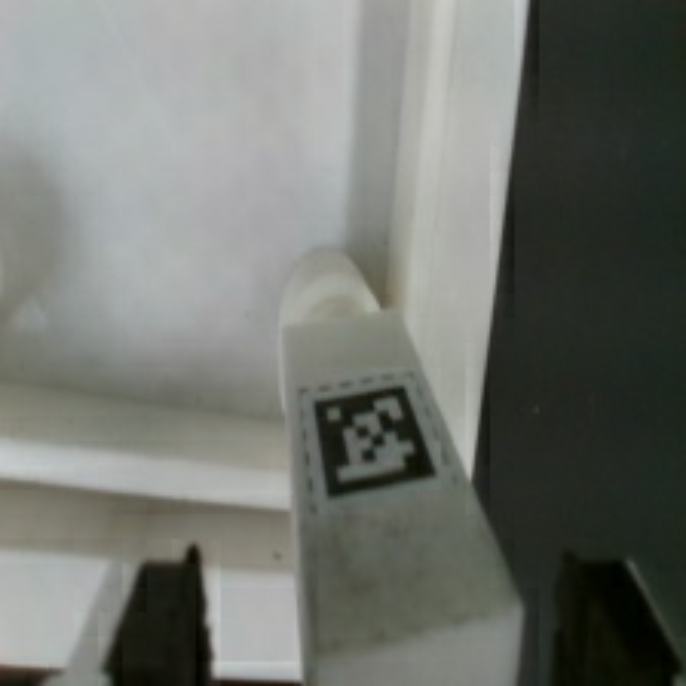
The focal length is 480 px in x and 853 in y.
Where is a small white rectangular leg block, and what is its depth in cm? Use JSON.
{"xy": [402, 577], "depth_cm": 7.4}
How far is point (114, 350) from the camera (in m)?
0.150
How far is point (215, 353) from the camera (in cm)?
15.6
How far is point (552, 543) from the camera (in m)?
0.196
